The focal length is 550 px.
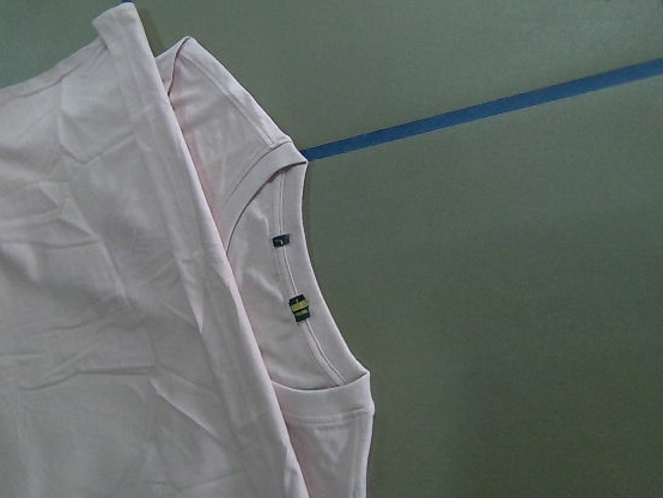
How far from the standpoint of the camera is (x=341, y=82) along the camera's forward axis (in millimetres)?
396

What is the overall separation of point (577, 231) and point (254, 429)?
242 millimetres

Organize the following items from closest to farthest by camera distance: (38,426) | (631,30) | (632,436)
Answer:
(632,436), (631,30), (38,426)

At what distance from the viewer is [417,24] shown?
38.4cm

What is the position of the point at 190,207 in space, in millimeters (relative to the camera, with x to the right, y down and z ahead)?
(-107, -31, 422)

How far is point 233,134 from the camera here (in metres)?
0.420

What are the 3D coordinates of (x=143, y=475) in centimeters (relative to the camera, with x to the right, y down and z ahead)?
(-13.4, 16.1, 39.7)

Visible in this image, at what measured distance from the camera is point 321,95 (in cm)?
40.0

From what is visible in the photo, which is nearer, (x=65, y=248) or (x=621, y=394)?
(x=621, y=394)

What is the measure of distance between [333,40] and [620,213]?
23.0cm

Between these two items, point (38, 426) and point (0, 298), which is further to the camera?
point (0, 298)

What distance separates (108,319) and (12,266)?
0.380 ft

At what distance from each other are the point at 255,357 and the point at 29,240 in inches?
9.37

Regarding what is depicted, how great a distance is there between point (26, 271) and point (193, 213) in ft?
0.541

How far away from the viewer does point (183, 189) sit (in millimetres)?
427

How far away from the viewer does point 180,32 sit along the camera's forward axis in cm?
45.5

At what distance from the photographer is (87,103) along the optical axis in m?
0.477

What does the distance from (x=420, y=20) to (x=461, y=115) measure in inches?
3.08

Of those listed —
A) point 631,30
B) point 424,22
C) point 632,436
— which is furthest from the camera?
point 424,22

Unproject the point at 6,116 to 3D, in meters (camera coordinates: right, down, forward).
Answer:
(-0.298, -0.122, 0.509)

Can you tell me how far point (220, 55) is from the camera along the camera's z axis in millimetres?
437

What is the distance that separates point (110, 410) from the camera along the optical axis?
41.6cm

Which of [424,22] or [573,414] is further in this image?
[424,22]
